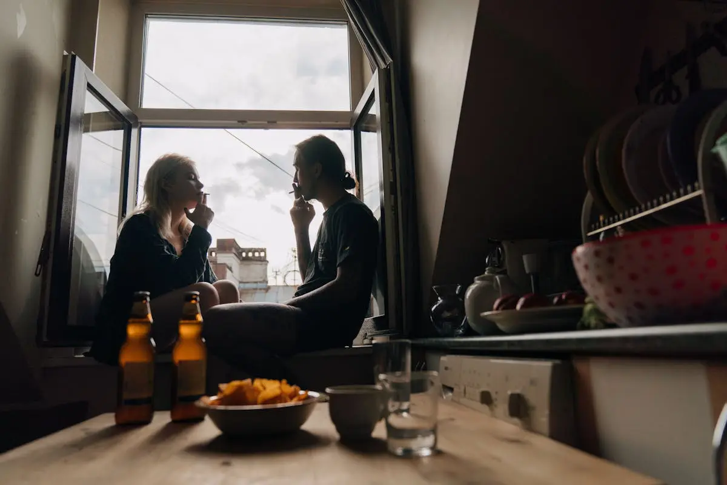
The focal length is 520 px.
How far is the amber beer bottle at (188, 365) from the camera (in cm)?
96.5
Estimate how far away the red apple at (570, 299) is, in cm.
104.3
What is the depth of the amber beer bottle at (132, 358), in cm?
93.7
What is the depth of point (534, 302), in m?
1.082
